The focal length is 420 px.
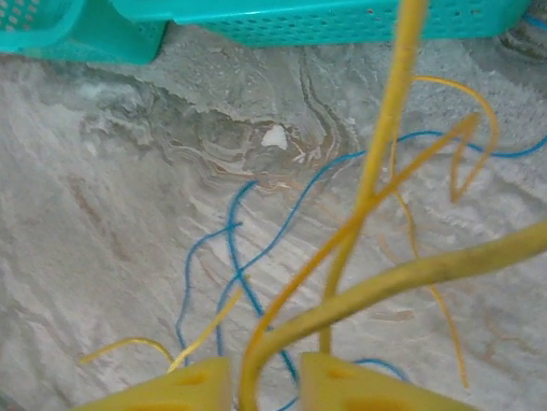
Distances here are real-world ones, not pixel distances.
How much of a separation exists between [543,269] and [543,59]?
11.9 centimetres

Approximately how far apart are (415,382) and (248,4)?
0.731 ft

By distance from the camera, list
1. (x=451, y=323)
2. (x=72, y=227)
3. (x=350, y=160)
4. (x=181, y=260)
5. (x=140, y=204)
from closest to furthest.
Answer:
1. (x=451, y=323)
2. (x=350, y=160)
3. (x=181, y=260)
4. (x=140, y=204)
5. (x=72, y=227)

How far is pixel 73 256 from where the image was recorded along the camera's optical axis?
0.386 m

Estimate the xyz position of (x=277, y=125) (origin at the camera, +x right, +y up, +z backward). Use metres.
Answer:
(0.003, 0.059, -0.313)

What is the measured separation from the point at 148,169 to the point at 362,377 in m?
0.319

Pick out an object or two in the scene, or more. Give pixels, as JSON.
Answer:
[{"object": "yellow strand", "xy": [388, 137]}]

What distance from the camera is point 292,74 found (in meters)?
0.316

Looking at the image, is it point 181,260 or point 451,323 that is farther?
point 181,260

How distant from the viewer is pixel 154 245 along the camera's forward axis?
34.4 centimetres

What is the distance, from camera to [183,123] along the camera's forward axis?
14.02 inches

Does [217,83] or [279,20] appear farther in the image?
[217,83]

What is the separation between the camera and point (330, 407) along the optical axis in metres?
0.067

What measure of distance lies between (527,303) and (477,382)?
0.162ft

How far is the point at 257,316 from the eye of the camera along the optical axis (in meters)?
0.290

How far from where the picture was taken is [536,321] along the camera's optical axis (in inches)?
8.60

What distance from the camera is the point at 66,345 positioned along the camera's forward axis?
36.8 cm

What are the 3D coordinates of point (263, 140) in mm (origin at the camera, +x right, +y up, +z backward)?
(-7, 49, -316)
